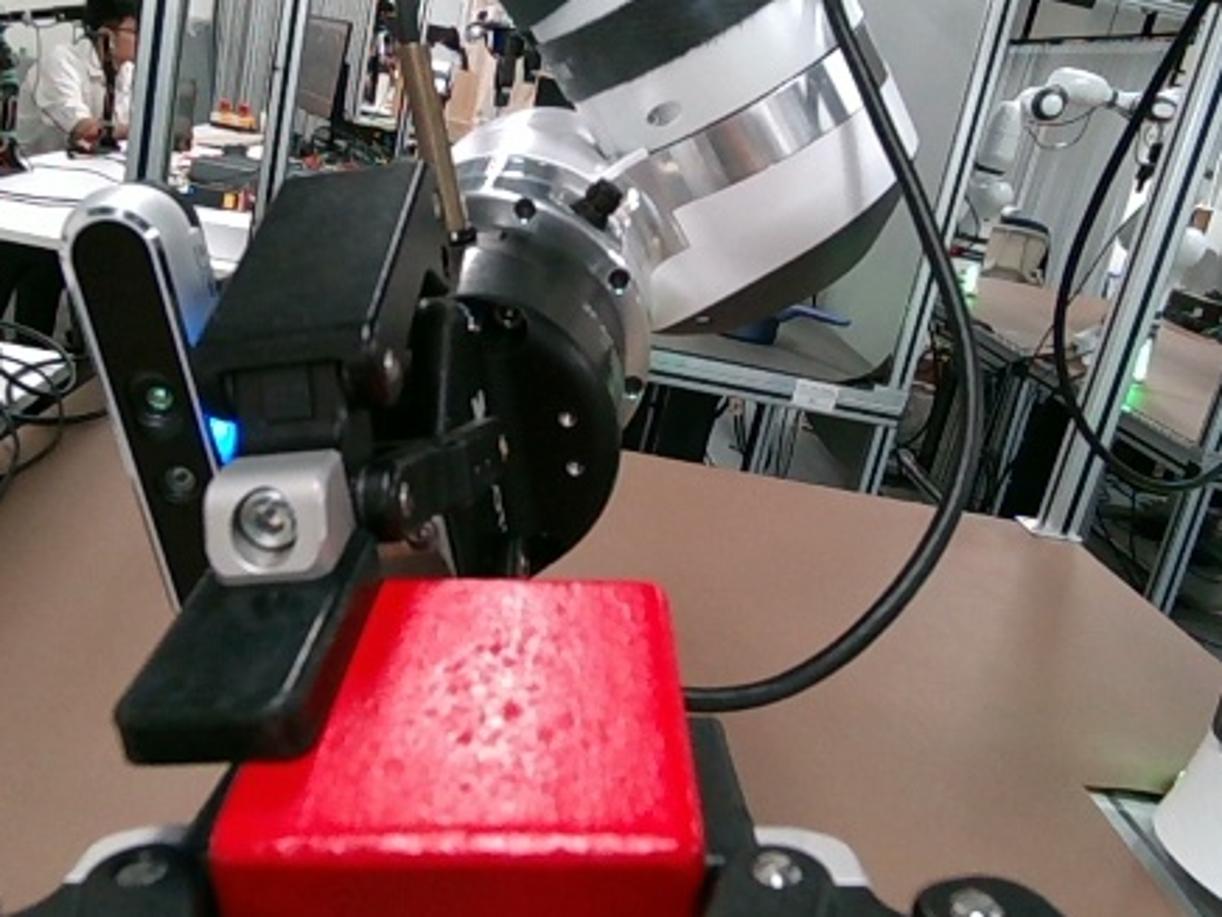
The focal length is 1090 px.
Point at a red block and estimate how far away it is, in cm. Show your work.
Pixel: (480, 853)
Edge pixels: (228, 802), (696, 802)
Size in pixels = 696 - 228 = 468 px
True size ≈ 4.7 cm
Depth = focal length · true size / size in pixels = 1090 · 4.7 / 468 = 10.9 cm
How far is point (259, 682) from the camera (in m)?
0.119
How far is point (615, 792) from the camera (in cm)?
10.6
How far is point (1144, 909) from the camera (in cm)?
70.2
